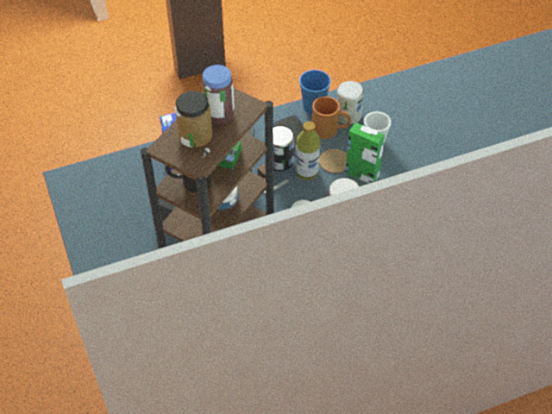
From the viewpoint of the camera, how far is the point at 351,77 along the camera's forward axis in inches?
149.10

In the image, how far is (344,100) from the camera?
2482 millimetres

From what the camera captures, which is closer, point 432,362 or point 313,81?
point 432,362

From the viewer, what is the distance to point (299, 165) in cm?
239.3

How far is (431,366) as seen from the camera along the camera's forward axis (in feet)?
7.877

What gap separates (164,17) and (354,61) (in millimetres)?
902

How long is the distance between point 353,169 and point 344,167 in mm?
42

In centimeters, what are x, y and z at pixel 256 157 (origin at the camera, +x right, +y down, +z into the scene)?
(-4.6, -11.8, 209.6)

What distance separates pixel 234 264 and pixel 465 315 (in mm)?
813

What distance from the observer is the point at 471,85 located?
2.657m

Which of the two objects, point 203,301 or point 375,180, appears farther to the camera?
point 375,180

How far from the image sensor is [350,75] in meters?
3.794

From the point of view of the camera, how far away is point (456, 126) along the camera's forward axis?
2.554 metres

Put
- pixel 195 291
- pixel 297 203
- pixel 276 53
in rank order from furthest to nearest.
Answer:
pixel 276 53 > pixel 297 203 > pixel 195 291

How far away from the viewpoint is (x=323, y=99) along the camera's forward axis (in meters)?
2.500

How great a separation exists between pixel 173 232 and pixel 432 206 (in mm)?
672

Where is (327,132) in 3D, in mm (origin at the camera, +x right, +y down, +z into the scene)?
(146, -212, 2504)
